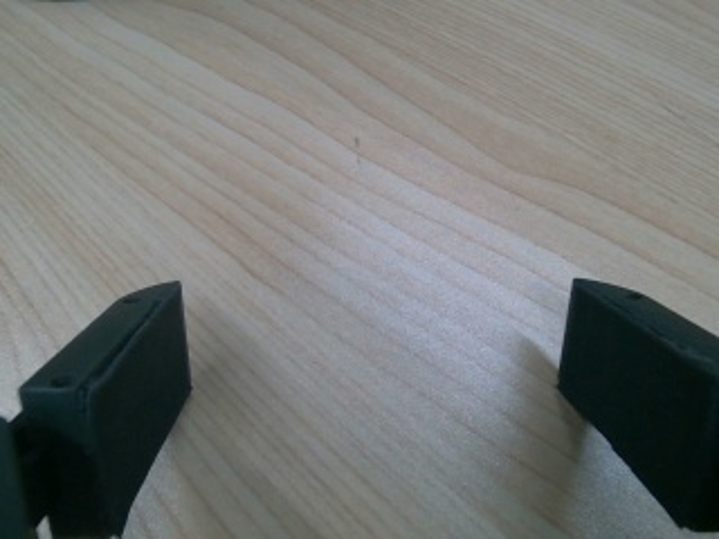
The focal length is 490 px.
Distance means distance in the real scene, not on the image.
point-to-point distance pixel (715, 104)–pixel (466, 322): 11 centimetres
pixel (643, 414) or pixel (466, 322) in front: pixel (643, 414)
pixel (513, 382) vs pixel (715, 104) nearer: pixel (513, 382)
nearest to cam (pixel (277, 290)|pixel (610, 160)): pixel (277, 290)
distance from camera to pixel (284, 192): 13 centimetres
